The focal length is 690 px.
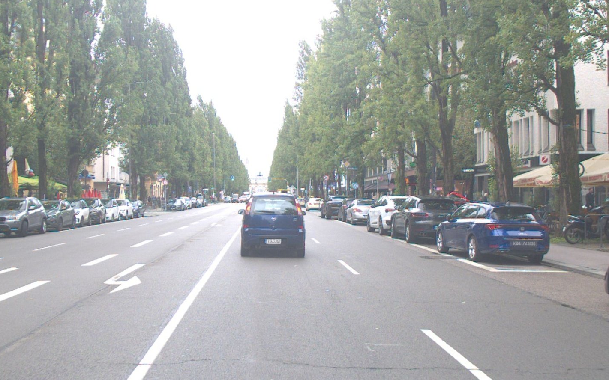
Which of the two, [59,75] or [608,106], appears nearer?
[608,106]

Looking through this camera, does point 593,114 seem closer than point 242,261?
No

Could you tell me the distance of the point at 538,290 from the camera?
1205cm

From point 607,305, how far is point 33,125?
3950 cm

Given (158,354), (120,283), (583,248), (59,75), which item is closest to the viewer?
(158,354)

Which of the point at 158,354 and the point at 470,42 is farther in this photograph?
the point at 470,42

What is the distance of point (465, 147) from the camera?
60.0 meters

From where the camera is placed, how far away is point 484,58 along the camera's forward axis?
87.7ft

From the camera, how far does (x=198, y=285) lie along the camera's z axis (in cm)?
1160

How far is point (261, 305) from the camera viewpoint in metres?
9.77

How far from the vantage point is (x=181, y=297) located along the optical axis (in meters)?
10.4

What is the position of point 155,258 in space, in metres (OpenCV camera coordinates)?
(-3.71, 1.62, 17.10)

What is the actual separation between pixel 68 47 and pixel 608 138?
122 feet

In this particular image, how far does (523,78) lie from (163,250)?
528 inches

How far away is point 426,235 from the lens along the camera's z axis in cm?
2383

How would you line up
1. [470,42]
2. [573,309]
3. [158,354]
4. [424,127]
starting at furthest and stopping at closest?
[424,127] → [470,42] → [573,309] → [158,354]

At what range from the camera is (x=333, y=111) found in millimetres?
79785

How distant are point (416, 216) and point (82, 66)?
39.4 m

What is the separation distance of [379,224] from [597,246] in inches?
398

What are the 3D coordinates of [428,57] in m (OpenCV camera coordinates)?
(5.81, -5.89, 32.78)

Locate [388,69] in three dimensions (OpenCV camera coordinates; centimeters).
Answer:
(558, -763, 4619)

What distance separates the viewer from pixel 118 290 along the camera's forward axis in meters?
10.8

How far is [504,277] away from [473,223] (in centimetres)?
372
